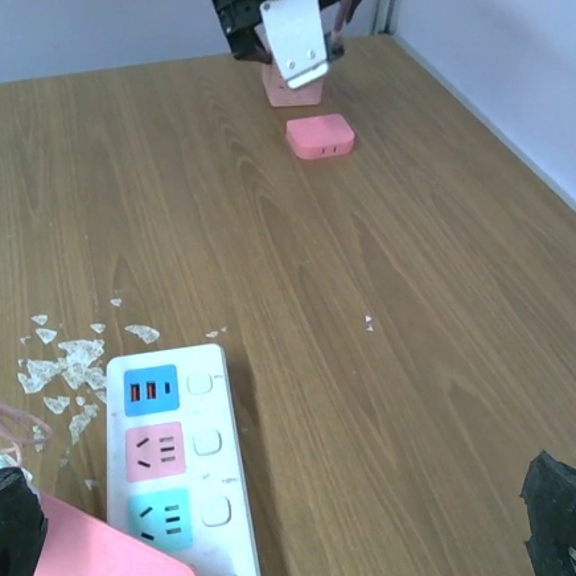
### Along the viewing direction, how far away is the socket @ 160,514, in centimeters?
28.4 cm

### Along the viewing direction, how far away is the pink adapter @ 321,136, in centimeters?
53.7 cm

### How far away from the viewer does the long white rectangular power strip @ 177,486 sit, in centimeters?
29.4 cm

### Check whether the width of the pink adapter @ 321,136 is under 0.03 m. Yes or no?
No

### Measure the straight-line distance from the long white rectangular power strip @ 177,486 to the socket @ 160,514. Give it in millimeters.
17 mm

